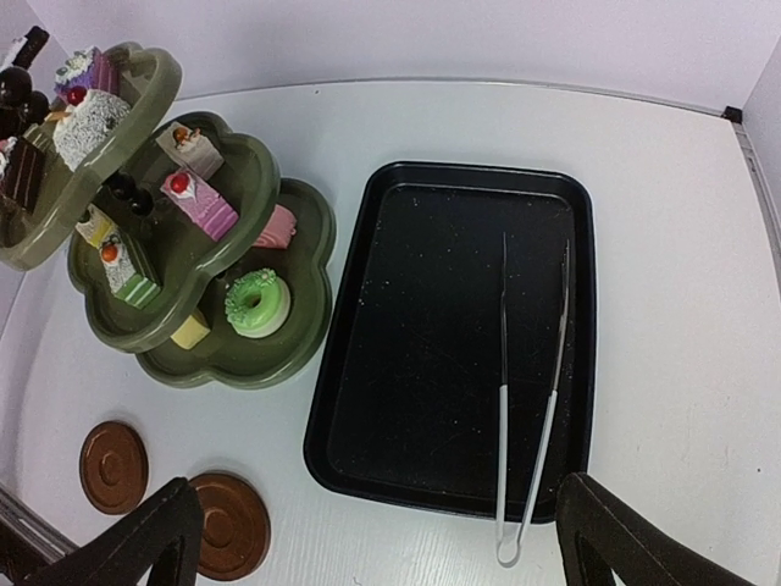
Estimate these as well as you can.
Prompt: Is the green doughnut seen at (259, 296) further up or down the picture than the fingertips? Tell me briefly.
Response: The green doughnut seen at (259, 296) is further up in the picture.

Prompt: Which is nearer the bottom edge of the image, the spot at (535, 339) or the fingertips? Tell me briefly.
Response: The fingertips are nearer the bottom of the image than the spot at (535, 339).

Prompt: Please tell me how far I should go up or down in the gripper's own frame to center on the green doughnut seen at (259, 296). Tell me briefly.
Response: You'd move 9.8 centimetres down.

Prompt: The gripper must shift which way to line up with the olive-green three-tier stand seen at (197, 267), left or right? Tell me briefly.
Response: Easy: left.

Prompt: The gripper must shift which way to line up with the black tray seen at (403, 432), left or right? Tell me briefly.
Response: Easy: right.

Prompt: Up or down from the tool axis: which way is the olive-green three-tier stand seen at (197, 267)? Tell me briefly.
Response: It's down.

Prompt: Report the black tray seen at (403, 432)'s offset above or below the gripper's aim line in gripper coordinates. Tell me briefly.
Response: Go 18.1 centimetres down.

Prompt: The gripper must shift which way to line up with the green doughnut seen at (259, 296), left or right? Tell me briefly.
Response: Easy: left.

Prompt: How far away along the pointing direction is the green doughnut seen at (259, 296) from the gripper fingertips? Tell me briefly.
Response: Around 31.2 centimetres forward.

